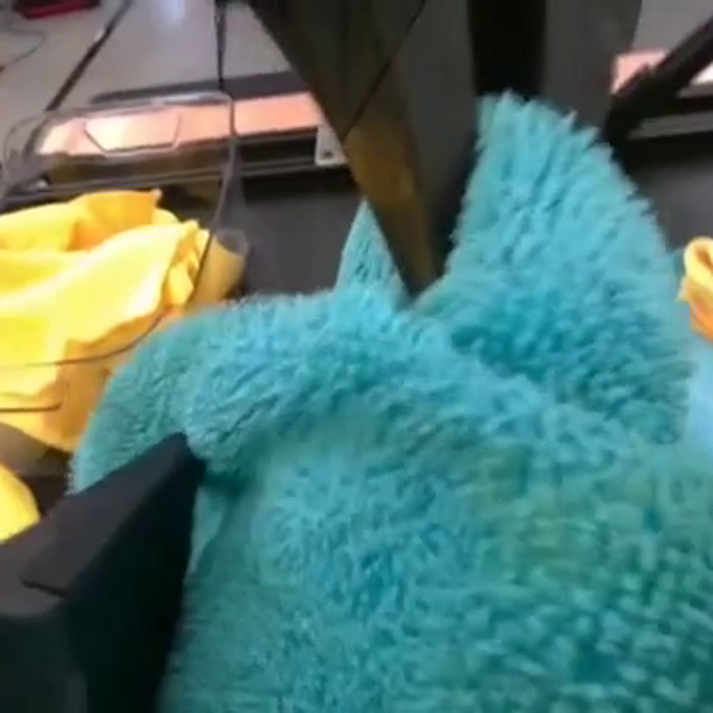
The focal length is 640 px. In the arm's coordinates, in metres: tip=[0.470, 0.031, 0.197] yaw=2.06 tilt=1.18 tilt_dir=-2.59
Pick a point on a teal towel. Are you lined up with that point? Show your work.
Teal towel: at (468, 535)
Spot straight below the gripper: (341, 474)
Error right in the image ≈ 0.014 m
Error up in the image ≈ -0.030 m
Image right, in the arm's axes = (cos(yaw), sin(yaw)) = (cos(2.06), sin(2.06)) = (-0.470, 0.883)
Image up, in the arm's axes = (-sin(yaw), cos(yaw)) = (-0.883, -0.470)
Move = error right * image right + error up * image up = 0.014 * (-0.470, 0.883) + (-0.030) * (-0.883, -0.470) = (0.020, 0.026) m
New position = tip + move = (0.470, 0.031) + (0.020, 0.026) = (0.490, 0.057) m
Length of the move = sqrt(0.020^2 + 0.026^2) = 0.033 m
Lined up (within 0.02 m)? 0.033 >= 0.02, so no
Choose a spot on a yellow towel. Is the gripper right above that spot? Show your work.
Yellow towel: at (72, 270)
Spot straight below the gripper: (341, 474)
Error right in the image ≈ -0.131 m
Error up in the image ≈ 0.202 m
Image right, in the arm's axes = (cos(yaw), sin(yaw)) = (cos(2.06), sin(2.06)) = (-0.470, 0.883)
Image up, in the arm's axes = (-sin(yaw), cos(yaw)) = (-0.883, -0.470)
Move = error right * image right + error up * image up = -0.131 * (-0.470, 0.883) + 0.202 * (-0.883, -0.470) = (-0.117, -0.211) m
New position = tip + move = (0.470, 0.031) + (-0.117, -0.211) = (0.353, -0.180) m
Length of the move = sqrt((-0.117)^2 + (-0.211)^2) = 0.241 m
Lined up (within 0.02 m)? 0.241 >= 0.02, so no
